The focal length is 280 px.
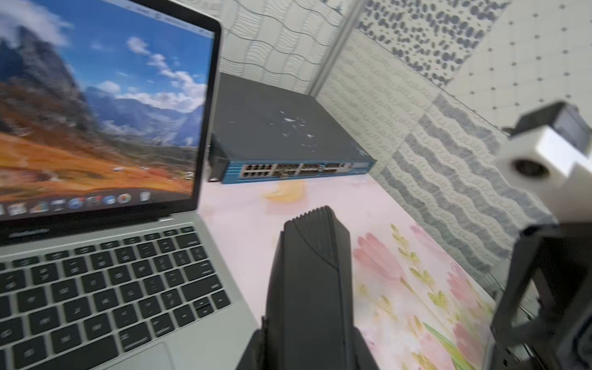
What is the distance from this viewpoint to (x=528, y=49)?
572mm

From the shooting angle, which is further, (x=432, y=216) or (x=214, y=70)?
(x=432, y=216)

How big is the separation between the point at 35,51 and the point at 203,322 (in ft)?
0.786

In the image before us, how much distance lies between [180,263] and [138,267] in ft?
0.124

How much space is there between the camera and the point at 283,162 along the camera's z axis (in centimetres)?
49.1

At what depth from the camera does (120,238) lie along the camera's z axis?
0.283m

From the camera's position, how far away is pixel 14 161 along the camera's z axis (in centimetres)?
22.0

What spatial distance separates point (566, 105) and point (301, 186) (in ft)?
1.338

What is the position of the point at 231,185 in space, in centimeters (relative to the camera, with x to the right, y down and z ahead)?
(-10.0, 0.0, 44.0)

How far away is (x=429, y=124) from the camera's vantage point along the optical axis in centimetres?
71.9

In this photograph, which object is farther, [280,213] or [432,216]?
[432,216]

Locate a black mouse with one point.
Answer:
[310, 288]

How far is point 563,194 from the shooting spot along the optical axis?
0.181 m

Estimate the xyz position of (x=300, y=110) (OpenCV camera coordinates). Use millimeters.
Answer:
(13, -182, 722)

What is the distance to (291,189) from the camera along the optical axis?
0.514m

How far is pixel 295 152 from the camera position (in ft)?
1.746
